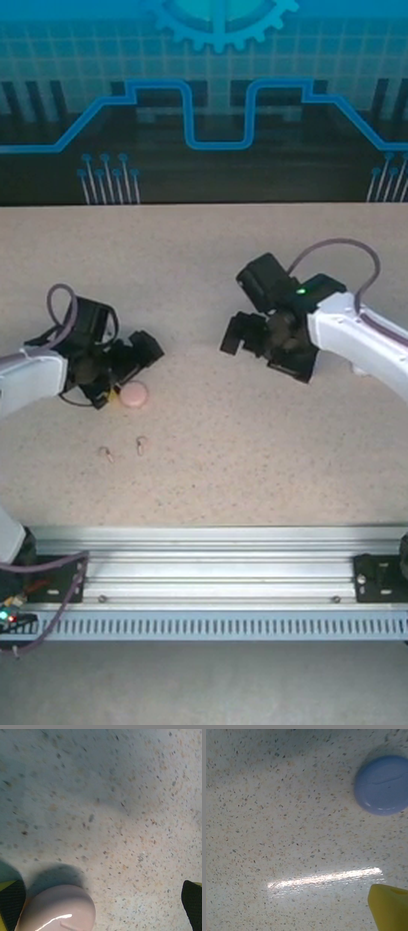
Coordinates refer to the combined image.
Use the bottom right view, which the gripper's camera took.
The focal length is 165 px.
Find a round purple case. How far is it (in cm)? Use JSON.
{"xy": [386, 785], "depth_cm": 13.1}
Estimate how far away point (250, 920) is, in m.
0.230
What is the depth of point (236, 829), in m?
0.199
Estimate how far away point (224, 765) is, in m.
0.183
